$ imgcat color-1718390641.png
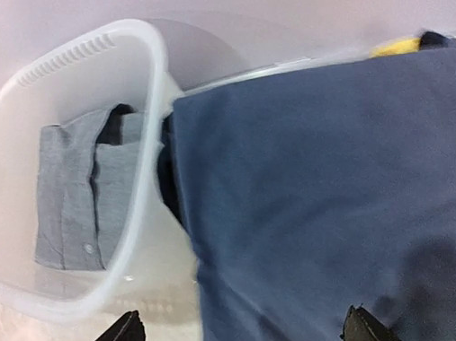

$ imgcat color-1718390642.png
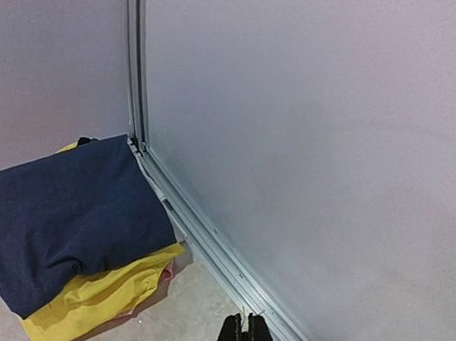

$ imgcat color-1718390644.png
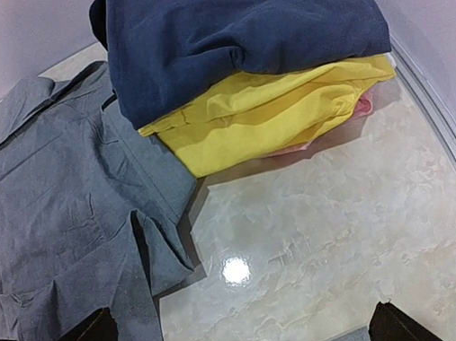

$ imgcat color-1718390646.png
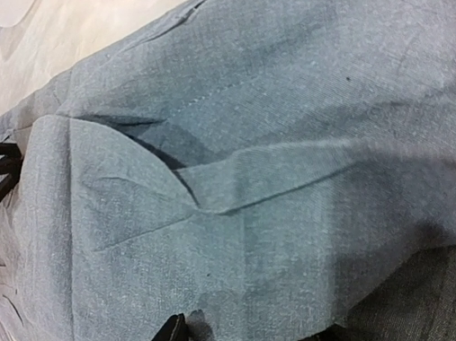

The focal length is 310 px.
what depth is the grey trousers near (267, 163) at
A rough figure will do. approximately 10 centimeters
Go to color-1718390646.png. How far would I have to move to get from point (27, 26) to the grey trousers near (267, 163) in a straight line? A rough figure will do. approximately 37 centimeters
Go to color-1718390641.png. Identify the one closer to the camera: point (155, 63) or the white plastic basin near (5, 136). point (155, 63)
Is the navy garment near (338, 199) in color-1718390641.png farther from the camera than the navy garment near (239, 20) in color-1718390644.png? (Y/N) N
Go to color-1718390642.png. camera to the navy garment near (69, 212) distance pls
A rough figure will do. approximately 40 centimeters
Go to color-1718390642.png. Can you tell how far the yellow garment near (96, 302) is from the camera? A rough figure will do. approximately 37 centimeters
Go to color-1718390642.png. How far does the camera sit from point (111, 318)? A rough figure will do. approximately 38 centimeters
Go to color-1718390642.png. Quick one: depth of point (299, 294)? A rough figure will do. approximately 43 centimeters
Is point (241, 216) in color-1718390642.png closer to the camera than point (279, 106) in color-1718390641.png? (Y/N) N
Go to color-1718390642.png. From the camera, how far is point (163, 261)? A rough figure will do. approximately 43 centimeters
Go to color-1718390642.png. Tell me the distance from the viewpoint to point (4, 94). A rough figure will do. approximately 44 centimeters
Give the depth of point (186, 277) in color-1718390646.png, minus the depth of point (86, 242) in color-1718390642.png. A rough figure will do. -25 centimeters
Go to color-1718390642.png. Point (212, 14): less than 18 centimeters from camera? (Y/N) N
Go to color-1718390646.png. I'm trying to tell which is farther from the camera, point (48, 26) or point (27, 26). point (27, 26)
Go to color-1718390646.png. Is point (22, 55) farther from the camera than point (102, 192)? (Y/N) Y
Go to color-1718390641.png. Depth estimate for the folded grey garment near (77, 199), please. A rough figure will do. approximately 34 centimeters
